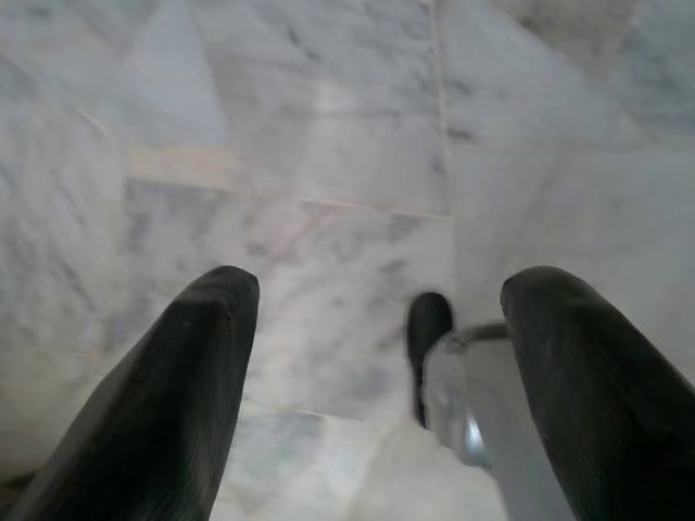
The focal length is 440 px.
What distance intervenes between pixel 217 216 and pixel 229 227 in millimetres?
25

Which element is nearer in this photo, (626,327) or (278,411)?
(626,327)

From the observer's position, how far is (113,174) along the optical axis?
670 millimetres

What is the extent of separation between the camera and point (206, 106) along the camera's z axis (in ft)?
2.169

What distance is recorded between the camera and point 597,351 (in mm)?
68

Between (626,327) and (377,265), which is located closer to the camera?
(626,327)

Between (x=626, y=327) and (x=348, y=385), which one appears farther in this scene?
(x=348, y=385)

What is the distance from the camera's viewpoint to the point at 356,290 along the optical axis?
641mm

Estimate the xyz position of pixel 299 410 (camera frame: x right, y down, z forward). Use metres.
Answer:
(-0.079, 0.220, 0.646)

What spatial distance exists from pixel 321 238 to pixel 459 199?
206mm

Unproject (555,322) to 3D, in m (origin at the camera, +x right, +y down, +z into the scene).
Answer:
(0.036, 0.011, 0.078)

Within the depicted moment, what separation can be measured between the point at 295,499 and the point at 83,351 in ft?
1.297

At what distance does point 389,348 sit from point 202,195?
357 mm

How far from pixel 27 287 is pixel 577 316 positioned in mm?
815

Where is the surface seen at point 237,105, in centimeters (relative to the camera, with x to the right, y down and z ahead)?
(-17.3, -23.2, 65.7)

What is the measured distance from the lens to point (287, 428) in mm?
647

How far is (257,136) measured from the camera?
653mm

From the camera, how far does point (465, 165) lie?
2.074 ft

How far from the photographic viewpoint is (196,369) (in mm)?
63

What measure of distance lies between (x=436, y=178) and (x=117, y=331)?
1.737 feet

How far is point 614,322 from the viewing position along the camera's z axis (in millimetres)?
72
